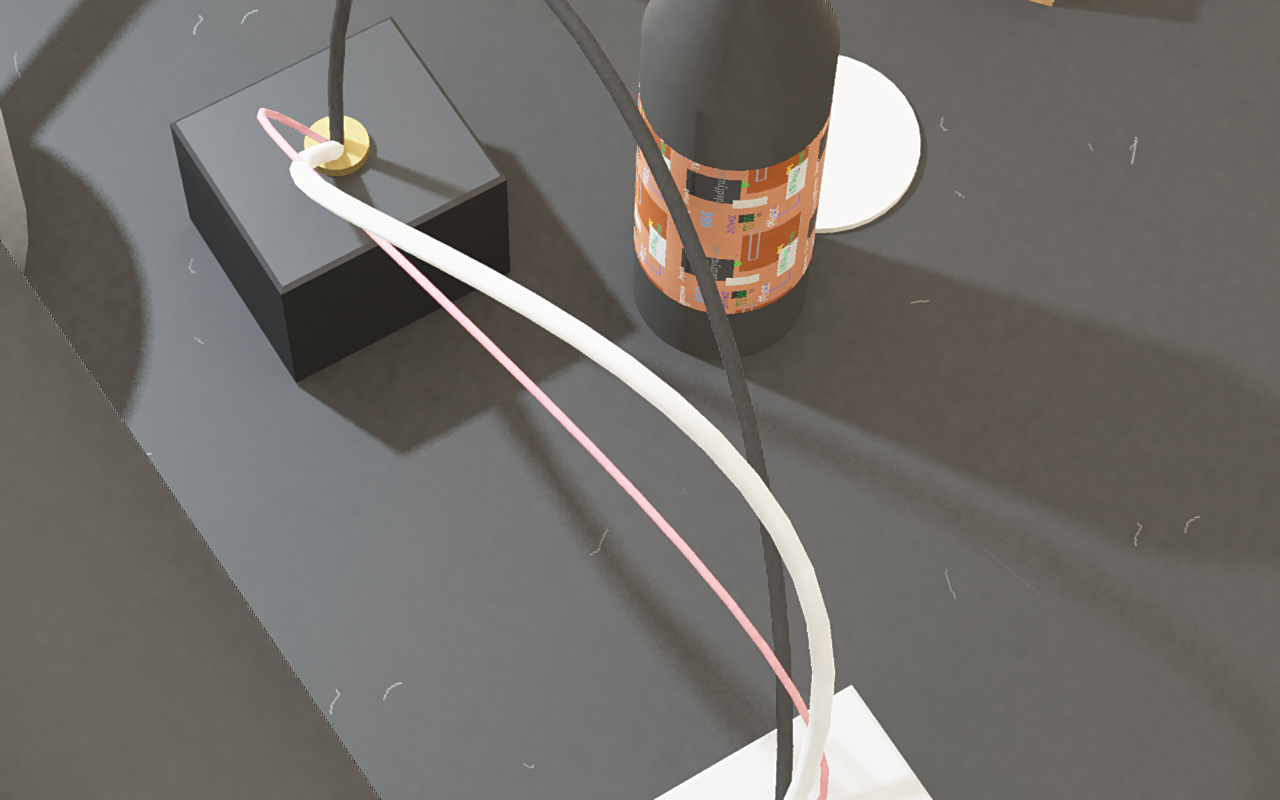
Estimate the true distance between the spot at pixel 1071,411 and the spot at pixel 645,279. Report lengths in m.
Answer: 0.19 m
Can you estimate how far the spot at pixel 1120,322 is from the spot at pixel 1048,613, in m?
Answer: 0.14 m
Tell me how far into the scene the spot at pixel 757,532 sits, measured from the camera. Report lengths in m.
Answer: 1.25 m
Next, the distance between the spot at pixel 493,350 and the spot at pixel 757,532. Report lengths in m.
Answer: 0.21 m
